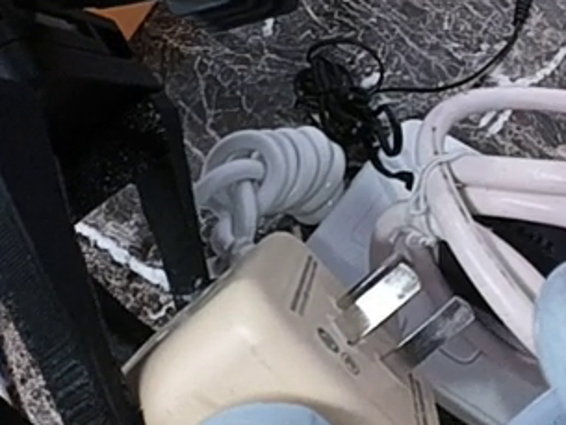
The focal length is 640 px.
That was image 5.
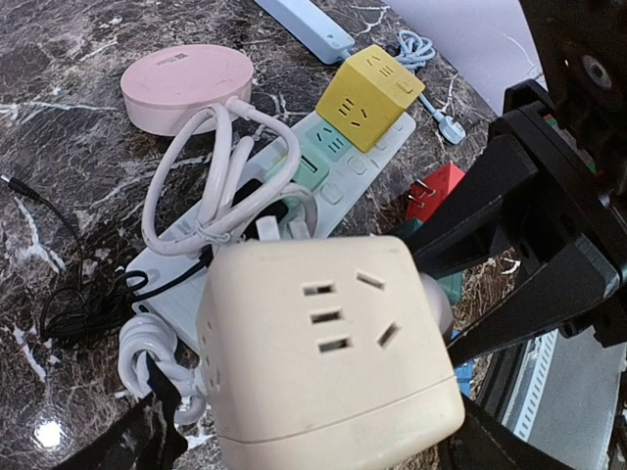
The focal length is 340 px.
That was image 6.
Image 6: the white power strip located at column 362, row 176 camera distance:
267 mm.
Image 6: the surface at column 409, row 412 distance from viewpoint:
63 mm.
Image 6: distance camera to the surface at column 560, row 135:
88 mm.
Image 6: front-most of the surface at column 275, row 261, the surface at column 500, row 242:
The surface at column 275, row 261.
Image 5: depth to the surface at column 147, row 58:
300 mm.
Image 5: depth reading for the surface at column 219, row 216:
192 mm.
